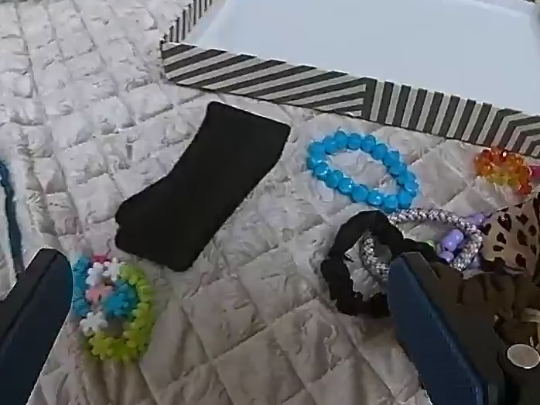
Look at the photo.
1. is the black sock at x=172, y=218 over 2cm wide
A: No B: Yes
B
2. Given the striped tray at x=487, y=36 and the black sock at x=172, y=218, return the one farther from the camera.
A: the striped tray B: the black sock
A
